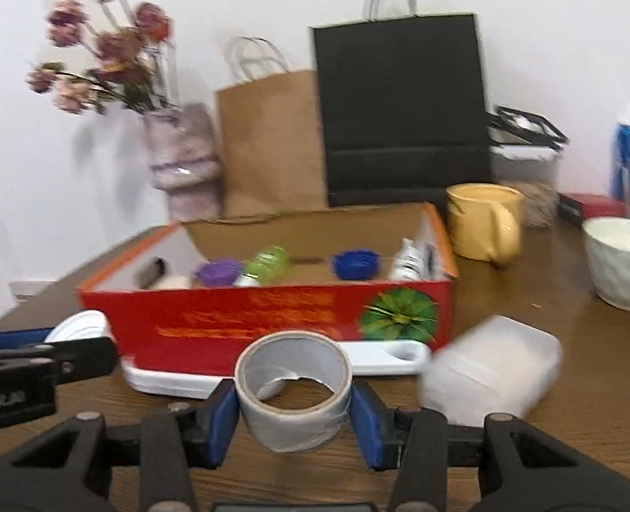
(1) What's the depth of the spot at (307, 360) in this frame? Report lengths in metres.
Solution: Maybe 0.155 m.
(2) What depth does the camera see the tape roll seen at (293, 390) at? Report lengths in metres.
Solution: 0.297 m or so.
(3) Need depth of the spot at (553, 6) from the camera. Report lengths in metres.
Solution: It's 0.528 m away.
